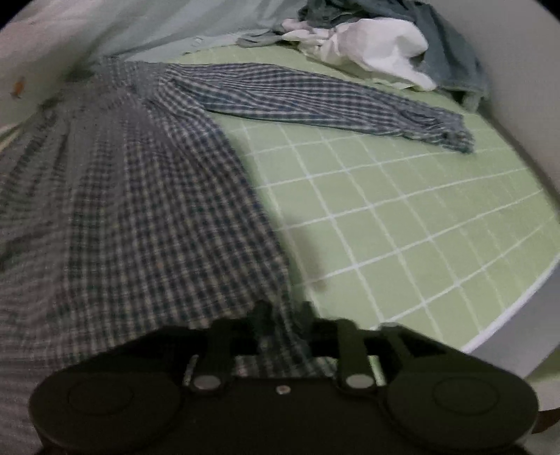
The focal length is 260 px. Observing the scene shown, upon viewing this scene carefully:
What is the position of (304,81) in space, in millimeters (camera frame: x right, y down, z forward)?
(25, -220, 301)

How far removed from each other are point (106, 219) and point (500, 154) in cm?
51.0

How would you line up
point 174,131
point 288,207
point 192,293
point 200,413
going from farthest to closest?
point 174,131, point 288,207, point 192,293, point 200,413

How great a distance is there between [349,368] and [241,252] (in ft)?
0.406

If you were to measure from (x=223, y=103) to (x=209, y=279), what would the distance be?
0.706 ft

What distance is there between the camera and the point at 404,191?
0.707 feet

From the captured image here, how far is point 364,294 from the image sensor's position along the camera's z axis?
16.4 cm

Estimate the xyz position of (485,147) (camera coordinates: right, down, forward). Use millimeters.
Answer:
(300, -146, 286)

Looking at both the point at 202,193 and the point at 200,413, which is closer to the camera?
the point at 200,413

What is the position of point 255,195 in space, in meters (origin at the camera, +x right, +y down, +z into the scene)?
(-0.023, -0.036, 0.193)

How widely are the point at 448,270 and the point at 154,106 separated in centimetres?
37.7

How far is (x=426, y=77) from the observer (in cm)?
32.7

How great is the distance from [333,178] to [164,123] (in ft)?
0.654

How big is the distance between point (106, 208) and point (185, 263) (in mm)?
103

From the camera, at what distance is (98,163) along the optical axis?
219mm

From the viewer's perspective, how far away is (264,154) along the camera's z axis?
0.229m

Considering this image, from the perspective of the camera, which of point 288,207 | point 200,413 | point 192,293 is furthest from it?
point 288,207

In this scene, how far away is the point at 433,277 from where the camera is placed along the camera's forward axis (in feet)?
0.566

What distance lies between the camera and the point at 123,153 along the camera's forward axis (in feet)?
0.747

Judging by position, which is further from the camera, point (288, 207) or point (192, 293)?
point (288, 207)

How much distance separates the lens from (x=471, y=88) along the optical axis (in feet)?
0.994

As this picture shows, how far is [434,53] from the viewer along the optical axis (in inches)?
12.14

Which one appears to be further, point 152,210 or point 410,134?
point 410,134
